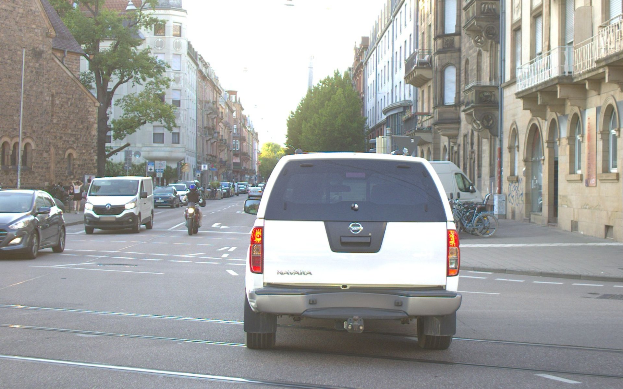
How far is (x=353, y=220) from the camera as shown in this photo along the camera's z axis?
8787 millimetres

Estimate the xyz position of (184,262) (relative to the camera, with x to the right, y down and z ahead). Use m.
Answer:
(-2.64, 1.51, 23.47)

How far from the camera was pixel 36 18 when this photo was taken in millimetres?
67141

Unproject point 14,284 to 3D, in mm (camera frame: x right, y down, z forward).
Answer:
(-4477, 1417, 16852)

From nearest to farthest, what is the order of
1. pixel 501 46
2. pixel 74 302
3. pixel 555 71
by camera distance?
pixel 74 302 < pixel 555 71 < pixel 501 46

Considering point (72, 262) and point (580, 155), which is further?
point (580, 155)

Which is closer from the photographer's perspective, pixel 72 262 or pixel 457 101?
pixel 72 262

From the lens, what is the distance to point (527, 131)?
41.9 meters

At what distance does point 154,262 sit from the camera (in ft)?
76.4

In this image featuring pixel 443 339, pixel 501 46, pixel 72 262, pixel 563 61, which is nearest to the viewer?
pixel 443 339

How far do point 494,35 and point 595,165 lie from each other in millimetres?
14581

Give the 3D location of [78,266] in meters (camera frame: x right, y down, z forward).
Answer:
(-4.45, 1.45, 21.38)

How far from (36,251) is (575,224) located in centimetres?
1795

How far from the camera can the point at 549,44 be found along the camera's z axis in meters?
39.4

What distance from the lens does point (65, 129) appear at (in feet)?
235

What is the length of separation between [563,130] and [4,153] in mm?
38242

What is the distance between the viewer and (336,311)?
28.8 ft

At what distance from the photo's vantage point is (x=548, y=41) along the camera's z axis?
39741 millimetres

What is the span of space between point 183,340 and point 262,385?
2.49 meters

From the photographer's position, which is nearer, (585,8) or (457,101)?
(585,8)

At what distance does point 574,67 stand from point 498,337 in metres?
21.6

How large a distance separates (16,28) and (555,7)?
3799 cm

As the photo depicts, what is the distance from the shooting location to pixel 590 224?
32.6 metres
